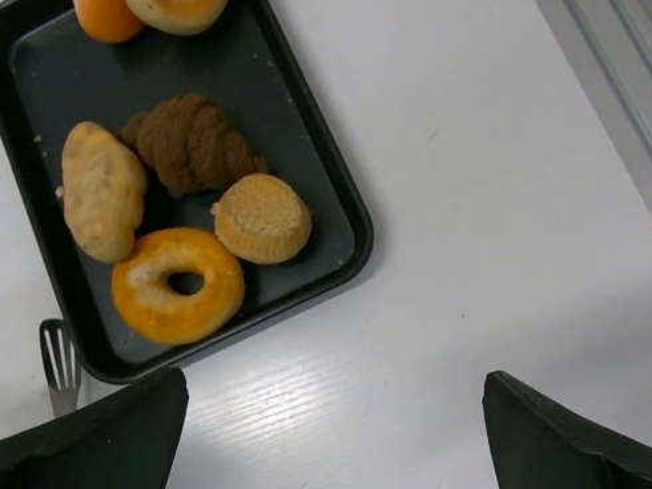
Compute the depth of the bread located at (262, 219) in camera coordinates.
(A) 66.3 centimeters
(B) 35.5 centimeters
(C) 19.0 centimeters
B
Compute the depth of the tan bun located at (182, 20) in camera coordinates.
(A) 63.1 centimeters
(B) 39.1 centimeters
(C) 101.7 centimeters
B
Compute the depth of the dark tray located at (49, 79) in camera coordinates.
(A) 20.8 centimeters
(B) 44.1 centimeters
B
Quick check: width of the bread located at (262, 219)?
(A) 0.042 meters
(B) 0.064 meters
B
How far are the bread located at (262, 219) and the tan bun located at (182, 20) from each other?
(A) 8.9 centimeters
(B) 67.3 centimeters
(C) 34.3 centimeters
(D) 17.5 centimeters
D
